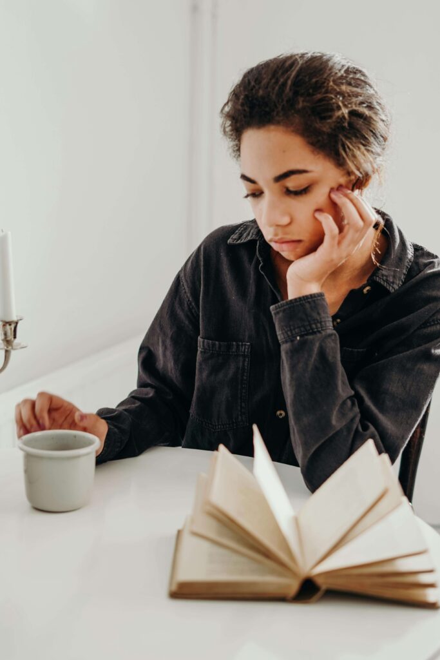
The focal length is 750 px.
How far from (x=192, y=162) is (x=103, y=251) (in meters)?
0.63

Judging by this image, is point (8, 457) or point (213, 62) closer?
point (8, 457)

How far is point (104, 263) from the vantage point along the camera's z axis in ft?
6.94

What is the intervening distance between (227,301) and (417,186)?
1166 mm

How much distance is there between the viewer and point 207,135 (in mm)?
2545

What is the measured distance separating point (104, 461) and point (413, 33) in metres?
1.69

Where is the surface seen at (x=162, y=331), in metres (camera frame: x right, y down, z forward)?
(-0.10, 0.00, 1.36)

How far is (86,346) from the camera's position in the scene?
6.77 feet

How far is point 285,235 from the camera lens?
3.81ft

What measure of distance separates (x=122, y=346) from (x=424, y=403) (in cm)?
119

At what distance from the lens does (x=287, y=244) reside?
3.87 feet

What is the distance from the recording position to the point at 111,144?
2.08 m

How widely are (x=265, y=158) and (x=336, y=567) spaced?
23.7 inches

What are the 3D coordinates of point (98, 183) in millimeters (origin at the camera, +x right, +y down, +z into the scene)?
(-331, -401, 2047)

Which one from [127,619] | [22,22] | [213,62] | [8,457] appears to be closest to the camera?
[127,619]

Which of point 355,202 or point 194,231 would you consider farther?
point 194,231

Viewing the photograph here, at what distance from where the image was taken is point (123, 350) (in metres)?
2.16

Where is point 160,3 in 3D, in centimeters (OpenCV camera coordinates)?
(-18, -98, 226)

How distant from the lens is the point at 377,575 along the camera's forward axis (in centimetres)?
73

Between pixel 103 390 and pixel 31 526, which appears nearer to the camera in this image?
pixel 31 526

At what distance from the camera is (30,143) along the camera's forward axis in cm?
173

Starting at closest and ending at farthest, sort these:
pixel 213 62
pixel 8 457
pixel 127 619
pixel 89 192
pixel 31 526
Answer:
pixel 127 619 → pixel 31 526 → pixel 8 457 → pixel 89 192 → pixel 213 62

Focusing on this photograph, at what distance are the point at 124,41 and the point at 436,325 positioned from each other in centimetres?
134
